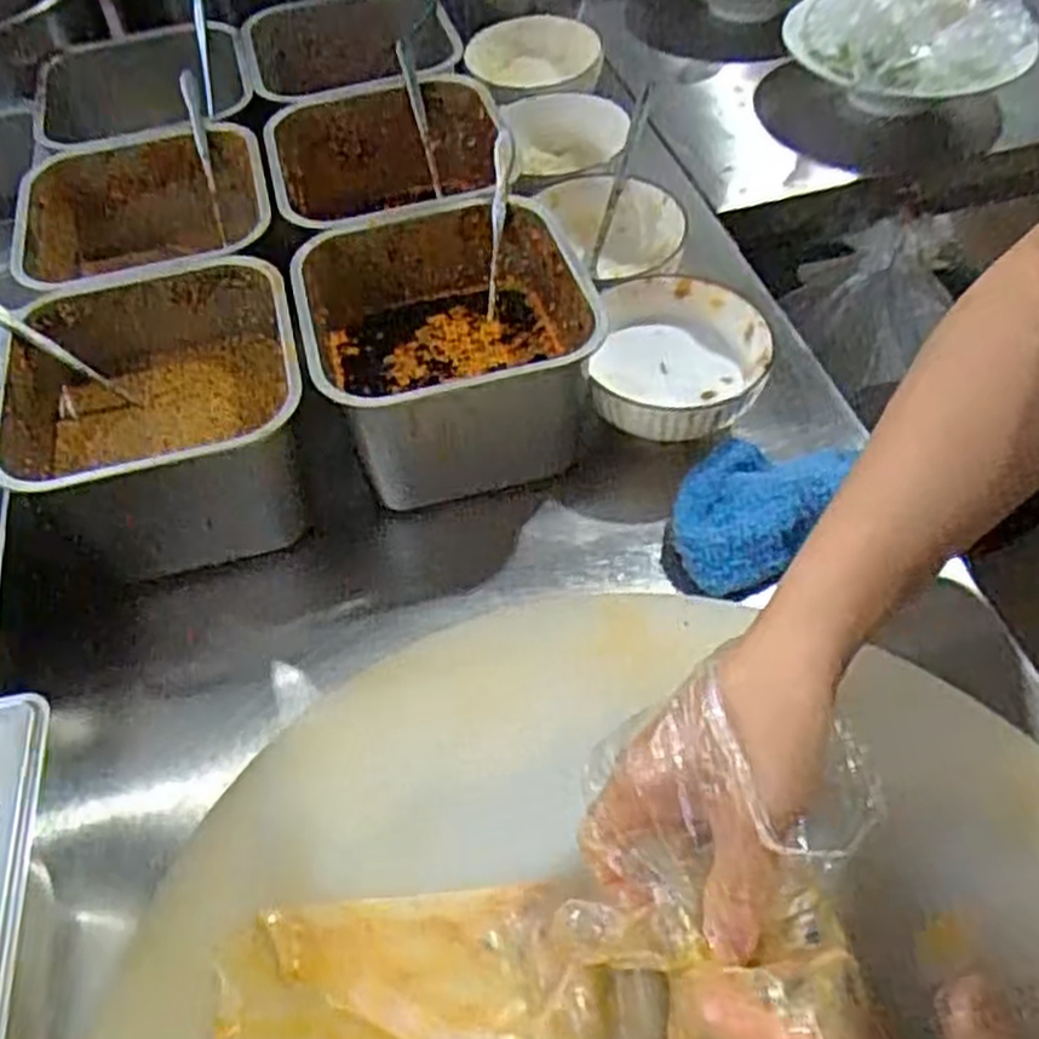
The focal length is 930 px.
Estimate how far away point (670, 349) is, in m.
0.546
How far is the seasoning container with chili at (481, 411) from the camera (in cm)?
55.8
